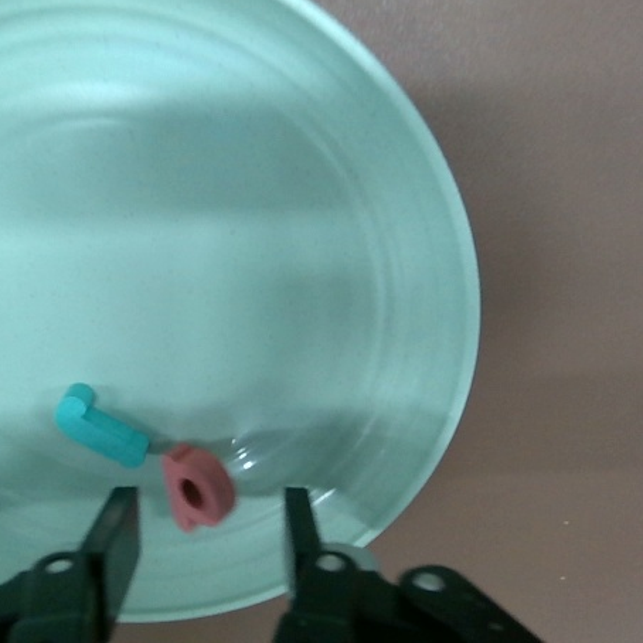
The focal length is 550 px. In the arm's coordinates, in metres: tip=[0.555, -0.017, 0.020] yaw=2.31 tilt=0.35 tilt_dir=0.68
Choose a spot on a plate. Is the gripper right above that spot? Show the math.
Plate: at (140, 181)
Spot straight below the gripper: (209, 516)
Error right in the image ~ -0.016 m
Error up in the image ~ 0.095 m
Image right, in the arm's axes = (cos(yaw), sin(yaw)) = (cos(2.31), sin(2.31)) = (-0.674, 0.739)
Image up, in the arm's axes = (-sin(yaw), cos(yaw)) = (-0.739, -0.674)
Move = error right * image right + error up * image up = -0.016 * (-0.674, 0.739) + 0.095 * (-0.739, -0.674) = (-0.059, -0.076) m
Target = tip + move = (0.555, -0.017) + (-0.059, -0.076) = (0.496, -0.093) m
Distance to move = sqrt((-0.059)**2 + (-0.076)**2) = 0.096 m
Lined up (within 0.02 m)? 0.096 >= 0.02, so no
